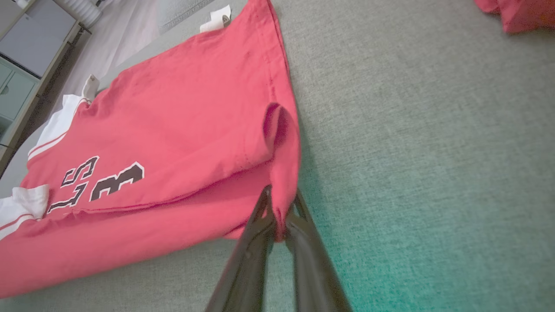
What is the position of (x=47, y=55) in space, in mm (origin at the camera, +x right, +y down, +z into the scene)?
(-2068, -1059, 1778)

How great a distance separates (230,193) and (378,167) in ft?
0.281

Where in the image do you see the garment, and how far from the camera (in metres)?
(173,130), 0.179 metres

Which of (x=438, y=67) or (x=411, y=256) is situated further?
(x=438, y=67)

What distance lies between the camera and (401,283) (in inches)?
3.97

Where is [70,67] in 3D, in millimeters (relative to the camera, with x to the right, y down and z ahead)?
(-2099, -1068, 2052)

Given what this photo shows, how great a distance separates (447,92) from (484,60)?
29mm

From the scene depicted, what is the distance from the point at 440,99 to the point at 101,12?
385.1 cm

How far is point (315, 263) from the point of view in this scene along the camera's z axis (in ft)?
0.207

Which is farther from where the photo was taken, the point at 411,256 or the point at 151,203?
the point at 151,203

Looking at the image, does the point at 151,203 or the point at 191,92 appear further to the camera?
the point at 191,92

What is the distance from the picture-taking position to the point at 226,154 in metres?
0.122

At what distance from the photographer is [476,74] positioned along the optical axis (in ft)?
0.375

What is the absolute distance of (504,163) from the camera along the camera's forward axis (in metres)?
0.098

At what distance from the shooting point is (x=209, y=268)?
0.140 metres

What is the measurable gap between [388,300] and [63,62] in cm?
333.6

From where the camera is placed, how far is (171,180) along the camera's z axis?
0.139 meters

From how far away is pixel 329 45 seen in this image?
6.30 inches
